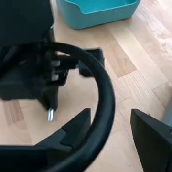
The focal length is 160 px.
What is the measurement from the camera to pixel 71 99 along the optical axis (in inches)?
11.36

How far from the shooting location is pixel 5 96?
16.5 cm

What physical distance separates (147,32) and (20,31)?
1.125 ft

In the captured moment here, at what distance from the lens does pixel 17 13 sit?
0.103 metres

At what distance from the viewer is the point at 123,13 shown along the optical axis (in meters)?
0.365

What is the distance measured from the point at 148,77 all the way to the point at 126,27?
5.67 inches

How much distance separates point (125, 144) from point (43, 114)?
148 millimetres

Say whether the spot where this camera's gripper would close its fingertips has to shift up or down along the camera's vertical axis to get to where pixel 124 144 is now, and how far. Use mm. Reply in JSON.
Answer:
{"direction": "down", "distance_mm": 78}

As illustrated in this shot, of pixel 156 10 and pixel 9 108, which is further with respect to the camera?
pixel 156 10

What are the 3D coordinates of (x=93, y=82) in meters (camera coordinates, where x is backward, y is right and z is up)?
(-0.306, 0.015, 0.007)

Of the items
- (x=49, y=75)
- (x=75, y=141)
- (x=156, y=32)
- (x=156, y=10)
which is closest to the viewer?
(x=75, y=141)

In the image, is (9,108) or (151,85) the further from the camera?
(151,85)

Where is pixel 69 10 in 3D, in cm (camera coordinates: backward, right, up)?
(-31.5, -3.2, 15.2)

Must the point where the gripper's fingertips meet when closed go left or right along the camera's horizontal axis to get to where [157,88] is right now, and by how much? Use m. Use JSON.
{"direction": "right", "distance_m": 0.126}

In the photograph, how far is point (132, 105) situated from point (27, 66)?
0.203m

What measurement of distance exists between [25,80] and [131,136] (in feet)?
0.644

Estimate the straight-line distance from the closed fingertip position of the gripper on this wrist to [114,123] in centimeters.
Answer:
18.0

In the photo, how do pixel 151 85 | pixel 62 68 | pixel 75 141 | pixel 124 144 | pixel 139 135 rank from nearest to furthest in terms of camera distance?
pixel 75 141, pixel 139 135, pixel 62 68, pixel 124 144, pixel 151 85

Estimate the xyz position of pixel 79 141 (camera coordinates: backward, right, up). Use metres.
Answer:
(-0.064, -0.003, -0.023)

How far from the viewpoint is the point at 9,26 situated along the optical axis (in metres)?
0.106

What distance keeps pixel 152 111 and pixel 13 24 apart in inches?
10.24

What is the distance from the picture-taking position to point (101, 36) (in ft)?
1.187

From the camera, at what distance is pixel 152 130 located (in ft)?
0.239

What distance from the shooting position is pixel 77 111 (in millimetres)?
278

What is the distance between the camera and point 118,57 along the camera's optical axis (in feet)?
1.101

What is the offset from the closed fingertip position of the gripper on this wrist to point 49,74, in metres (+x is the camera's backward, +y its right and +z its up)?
(-0.064, -0.057, 0.031)

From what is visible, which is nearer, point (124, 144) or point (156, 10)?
point (124, 144)
